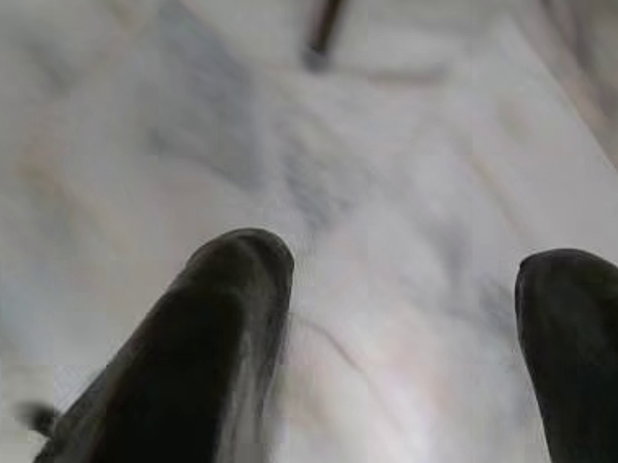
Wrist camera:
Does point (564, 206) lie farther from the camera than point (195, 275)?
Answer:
yes
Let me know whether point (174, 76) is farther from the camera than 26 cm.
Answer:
yes
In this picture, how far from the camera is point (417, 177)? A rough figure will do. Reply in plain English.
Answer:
The depth is 66 cm.
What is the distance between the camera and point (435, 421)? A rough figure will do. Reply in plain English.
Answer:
67 cm or so.
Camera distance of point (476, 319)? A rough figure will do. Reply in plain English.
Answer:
67 cm or so.
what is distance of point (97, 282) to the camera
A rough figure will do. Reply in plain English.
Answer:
Close to 65 cm.
